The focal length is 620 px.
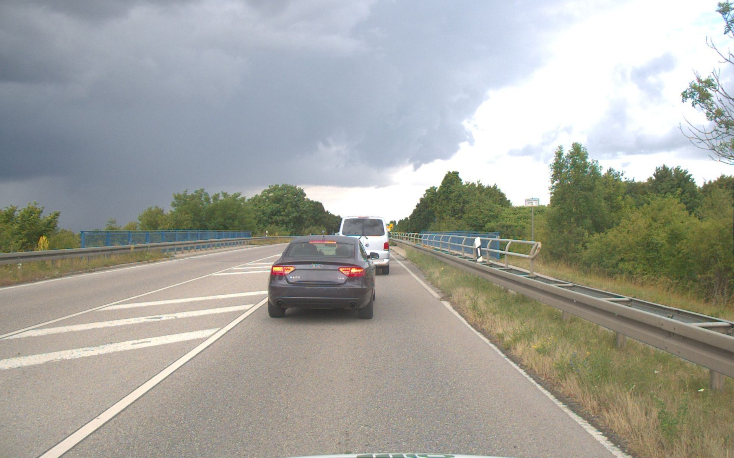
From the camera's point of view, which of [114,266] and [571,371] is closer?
[571,371]

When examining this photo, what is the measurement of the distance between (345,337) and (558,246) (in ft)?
53.8

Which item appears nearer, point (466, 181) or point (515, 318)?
point (515, 318)

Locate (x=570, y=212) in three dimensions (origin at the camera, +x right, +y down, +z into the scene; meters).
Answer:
(7.71, -0.47, 24.09)

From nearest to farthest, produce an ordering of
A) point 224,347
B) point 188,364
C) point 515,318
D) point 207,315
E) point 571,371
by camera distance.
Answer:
point 571,371 → point 188,364 → point 224,347 → point 515,318 → point 207,315

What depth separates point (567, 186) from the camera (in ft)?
80.6

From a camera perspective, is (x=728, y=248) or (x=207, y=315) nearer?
(x=207, y=315)

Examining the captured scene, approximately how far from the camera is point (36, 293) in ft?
47.5

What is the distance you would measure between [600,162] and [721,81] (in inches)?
539

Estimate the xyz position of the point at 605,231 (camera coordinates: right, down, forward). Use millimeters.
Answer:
(8836, 242, 23444)

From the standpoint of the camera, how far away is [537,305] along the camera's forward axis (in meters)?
10.6

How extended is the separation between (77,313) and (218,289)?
475 cm

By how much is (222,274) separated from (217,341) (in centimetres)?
1220

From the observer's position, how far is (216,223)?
185 ft

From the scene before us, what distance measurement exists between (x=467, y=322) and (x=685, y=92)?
22.1 feet

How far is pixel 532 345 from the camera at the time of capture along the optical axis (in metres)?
7.58

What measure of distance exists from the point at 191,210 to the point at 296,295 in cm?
4940

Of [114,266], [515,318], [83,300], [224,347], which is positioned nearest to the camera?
[224,347]

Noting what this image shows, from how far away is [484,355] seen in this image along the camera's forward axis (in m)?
7.71

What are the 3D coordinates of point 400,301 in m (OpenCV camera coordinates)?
(0.59, 1.58, 13.48)

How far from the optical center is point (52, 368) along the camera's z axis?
665 centimetres

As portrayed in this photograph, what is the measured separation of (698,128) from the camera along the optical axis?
12.0 metres

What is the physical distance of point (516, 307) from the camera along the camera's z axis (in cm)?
1001
